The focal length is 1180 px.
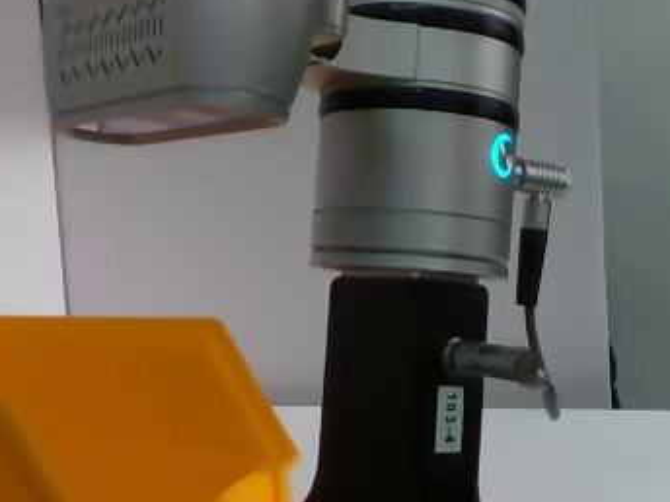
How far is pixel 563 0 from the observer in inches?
31.14

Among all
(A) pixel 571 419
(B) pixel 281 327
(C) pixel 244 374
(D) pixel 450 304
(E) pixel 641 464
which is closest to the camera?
(D) pixel 450 304

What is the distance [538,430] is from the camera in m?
0.730

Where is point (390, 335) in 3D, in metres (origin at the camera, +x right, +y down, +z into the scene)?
(0.015, 0.023, 0.324)

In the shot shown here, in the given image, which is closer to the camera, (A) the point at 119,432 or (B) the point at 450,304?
(B) the point at 450,304

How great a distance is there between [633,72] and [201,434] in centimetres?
199.4

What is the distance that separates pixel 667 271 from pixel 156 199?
5.658 ft

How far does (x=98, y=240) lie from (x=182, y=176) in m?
0.082

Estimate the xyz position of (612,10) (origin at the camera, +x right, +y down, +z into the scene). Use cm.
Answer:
(56.0, -48.8, 235.4)

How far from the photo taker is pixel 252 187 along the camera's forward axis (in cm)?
86.0

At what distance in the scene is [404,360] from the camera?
322 mm

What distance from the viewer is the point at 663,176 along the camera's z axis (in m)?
2.379

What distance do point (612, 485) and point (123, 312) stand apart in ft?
1.355

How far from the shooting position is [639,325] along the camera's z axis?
242.4 centimetres

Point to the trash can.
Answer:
(41, 450)

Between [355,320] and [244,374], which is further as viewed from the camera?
[244,374]

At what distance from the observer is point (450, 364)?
32.3cm

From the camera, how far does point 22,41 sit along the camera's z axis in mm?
859
